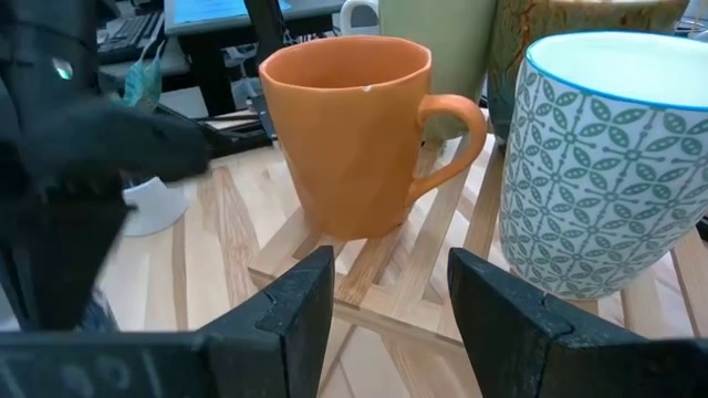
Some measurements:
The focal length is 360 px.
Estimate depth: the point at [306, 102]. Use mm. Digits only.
163
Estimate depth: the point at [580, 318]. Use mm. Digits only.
63
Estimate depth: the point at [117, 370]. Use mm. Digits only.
34
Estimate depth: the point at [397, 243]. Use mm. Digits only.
222
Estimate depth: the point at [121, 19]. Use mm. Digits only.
1369
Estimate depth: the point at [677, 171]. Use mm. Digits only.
119
